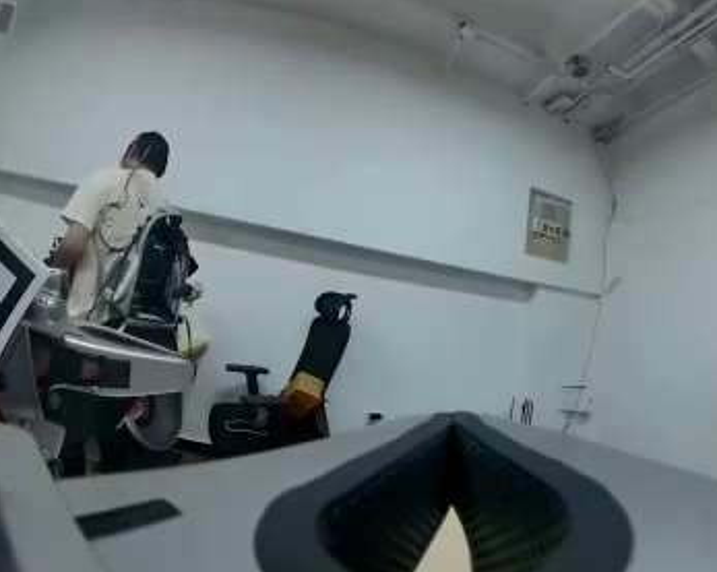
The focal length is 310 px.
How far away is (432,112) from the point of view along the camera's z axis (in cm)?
196.1

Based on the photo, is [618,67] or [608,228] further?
[608,228]

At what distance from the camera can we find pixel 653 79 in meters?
1.418

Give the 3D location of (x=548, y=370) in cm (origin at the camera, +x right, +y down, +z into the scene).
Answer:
(140.3, 68.3, 205.0)

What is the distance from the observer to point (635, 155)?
1785 mm

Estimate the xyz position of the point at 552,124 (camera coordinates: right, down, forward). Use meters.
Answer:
(1.555, -1.363, 2.053)

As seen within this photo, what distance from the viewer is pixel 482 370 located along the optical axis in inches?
81.68

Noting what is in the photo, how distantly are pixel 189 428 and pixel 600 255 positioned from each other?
325.0 centimetres

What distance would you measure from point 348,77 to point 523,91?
4.666ft

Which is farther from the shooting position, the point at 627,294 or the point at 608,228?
the point at 608,228

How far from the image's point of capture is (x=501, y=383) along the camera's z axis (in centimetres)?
208.6

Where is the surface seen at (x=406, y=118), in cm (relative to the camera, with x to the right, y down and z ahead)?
(27.7, -113.6, 194.4)

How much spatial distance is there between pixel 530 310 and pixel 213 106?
2609 millimetres

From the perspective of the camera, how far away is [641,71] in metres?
1.314

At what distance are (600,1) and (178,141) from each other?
282.6 centimetres

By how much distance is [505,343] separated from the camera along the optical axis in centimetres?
209.3

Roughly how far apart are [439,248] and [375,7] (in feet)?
5.712

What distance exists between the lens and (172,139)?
71.57 inches

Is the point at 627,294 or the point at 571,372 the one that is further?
the point at 571,372

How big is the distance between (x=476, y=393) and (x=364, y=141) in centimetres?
188.9

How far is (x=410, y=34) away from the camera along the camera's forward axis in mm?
1844
